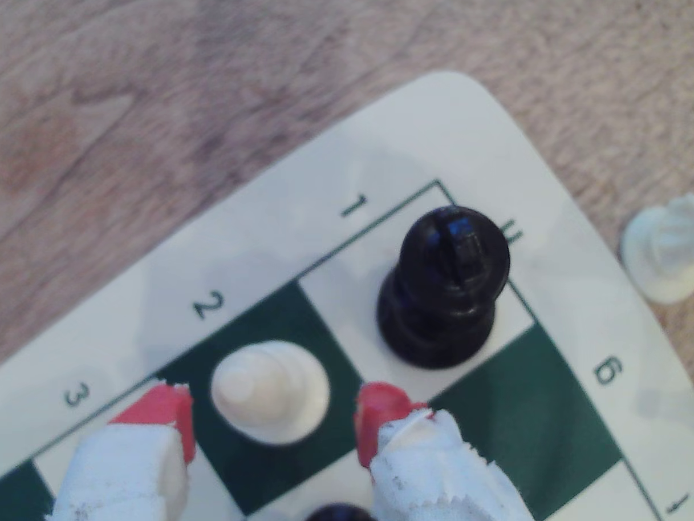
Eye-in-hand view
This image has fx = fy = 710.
The camera is separated from the surface at 546,199 by 15.3 cm.
In camera coordinates, the surface at 563,253 has a depth of 15.0 cm.
In camera coordinates, the surface at 274,32 has a depth of 16.8 cm.
The estimated depth of the surface at 634,447 from the camera is 13.9 cm.
